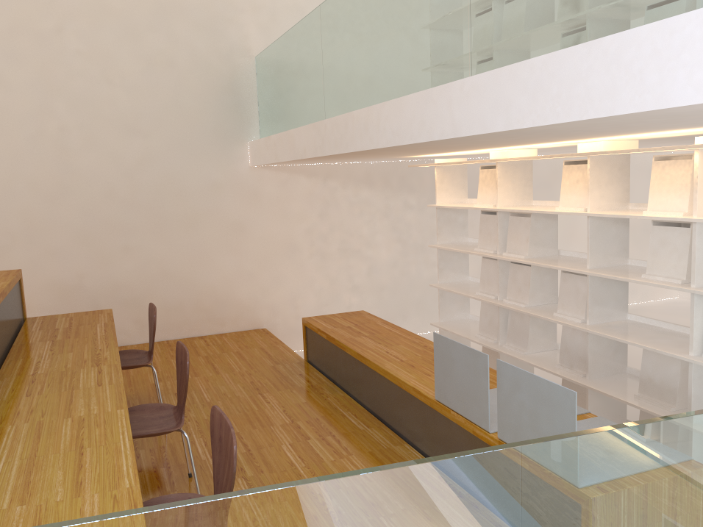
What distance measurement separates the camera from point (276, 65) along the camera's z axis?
533cm

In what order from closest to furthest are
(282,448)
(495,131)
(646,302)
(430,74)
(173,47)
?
1. (495,131)
2. (430,74)
3. (282,448)
4. (173,47)
5. (646,302)

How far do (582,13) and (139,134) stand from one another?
14.6 feet

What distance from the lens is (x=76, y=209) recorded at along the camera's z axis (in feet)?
18.2

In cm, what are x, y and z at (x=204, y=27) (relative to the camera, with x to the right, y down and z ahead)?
(-130, -210, 579)

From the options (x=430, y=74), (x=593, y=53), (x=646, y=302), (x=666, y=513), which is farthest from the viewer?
(x=646, y=302)

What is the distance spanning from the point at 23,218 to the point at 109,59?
5.00ft

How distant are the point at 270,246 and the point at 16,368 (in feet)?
11.1

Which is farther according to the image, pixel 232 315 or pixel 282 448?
pixel 232 315

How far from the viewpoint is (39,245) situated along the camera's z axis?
5482 millimetres

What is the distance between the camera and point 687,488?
5.61 ft

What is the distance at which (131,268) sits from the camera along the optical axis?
19.0ft

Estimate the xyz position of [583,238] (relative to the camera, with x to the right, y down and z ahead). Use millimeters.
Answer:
(2687, -290, 7588)

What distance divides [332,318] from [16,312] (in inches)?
86.0

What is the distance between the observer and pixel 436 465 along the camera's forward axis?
4.86 feet

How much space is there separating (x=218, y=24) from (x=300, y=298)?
2.64 m

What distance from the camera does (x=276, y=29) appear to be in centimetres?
602

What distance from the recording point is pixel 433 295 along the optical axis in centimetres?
694

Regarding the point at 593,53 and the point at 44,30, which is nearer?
the point at 593,53

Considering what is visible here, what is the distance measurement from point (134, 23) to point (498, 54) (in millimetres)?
4107

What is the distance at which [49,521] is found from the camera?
1.60 m

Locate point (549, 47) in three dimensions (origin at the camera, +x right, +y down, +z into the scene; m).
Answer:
(0.67, -0.74, 2.23)
